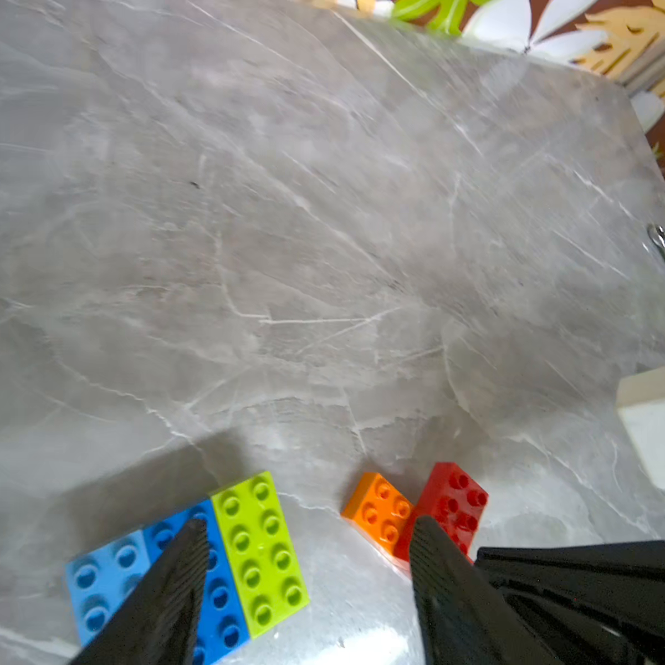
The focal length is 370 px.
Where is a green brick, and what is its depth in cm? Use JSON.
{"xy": [269, 580], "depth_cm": 18.3}
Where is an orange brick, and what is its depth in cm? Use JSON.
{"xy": [376, 511], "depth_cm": 22.9}
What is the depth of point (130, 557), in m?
0.166
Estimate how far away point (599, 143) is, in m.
0.494
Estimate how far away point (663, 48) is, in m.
0.549
